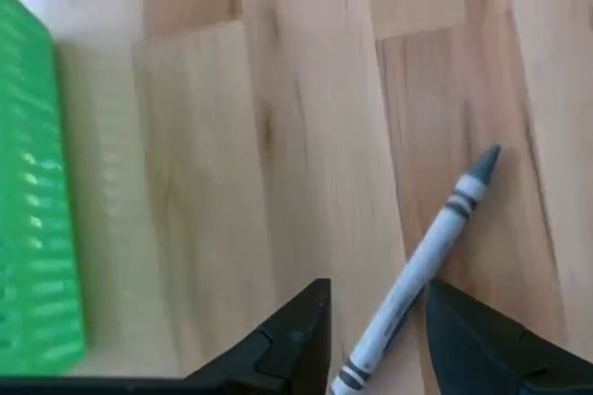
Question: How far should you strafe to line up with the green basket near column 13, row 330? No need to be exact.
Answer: left: 11 centimetres

